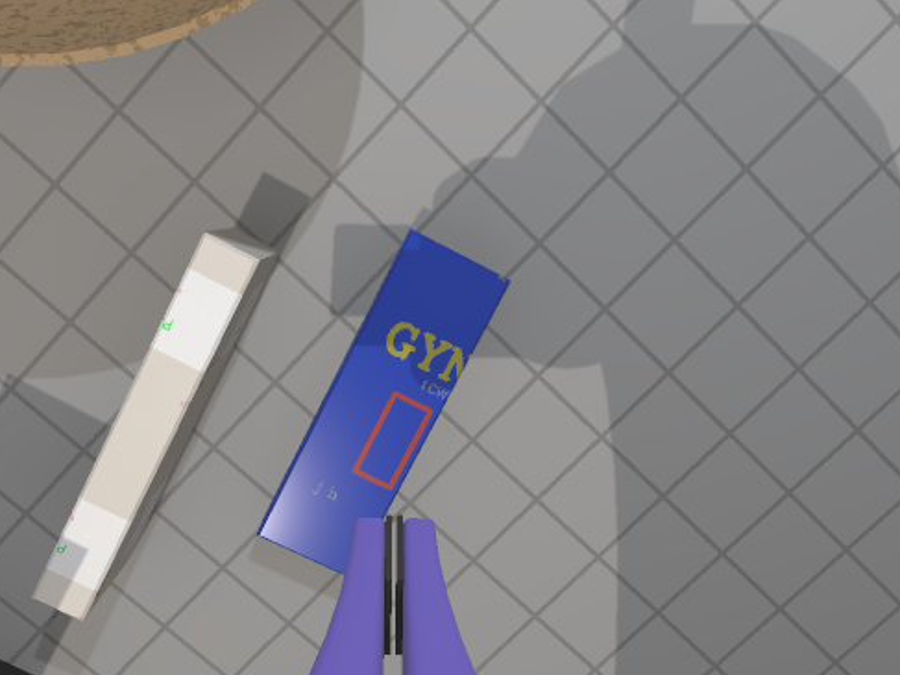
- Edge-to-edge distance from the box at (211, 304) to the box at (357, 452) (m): 0.026
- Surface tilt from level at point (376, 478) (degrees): 0
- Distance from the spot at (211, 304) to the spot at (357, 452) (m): 0.052
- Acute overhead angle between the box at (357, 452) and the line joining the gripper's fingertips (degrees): 64
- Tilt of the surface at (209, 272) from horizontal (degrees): 0
